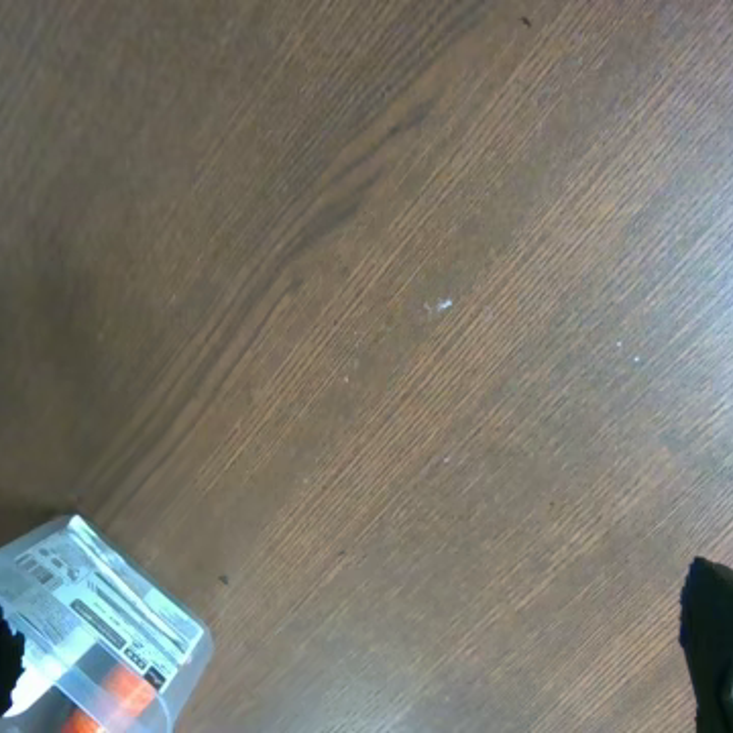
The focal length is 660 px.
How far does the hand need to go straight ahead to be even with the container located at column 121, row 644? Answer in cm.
Close to 14.5 cm.
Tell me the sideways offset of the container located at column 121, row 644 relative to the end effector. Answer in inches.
3.5 in left, approximately.
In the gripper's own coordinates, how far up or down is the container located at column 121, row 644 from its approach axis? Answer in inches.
Shift 6.6 in down.
